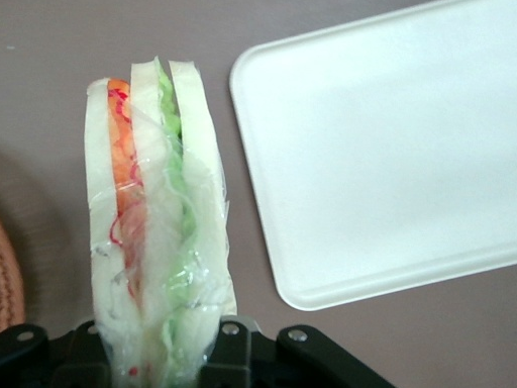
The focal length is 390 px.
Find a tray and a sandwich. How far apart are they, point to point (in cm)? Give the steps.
Tray: at (393, 147), depth ~ 37.9 cm
Sandwich: at (152, 227), depth ~ 12.1 cm
Gap in the image plane ~ 20.4 cm
Depth gap = 37.9 - 12.1 = 25.8 cm
Distance = sqrt(gap in the image plane**2 + depth gap**2) = sqrt(20.4**2 + 25.8**2) = 32.9 cm
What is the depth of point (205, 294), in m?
0.114
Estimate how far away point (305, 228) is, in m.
0.391
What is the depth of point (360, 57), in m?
0.367
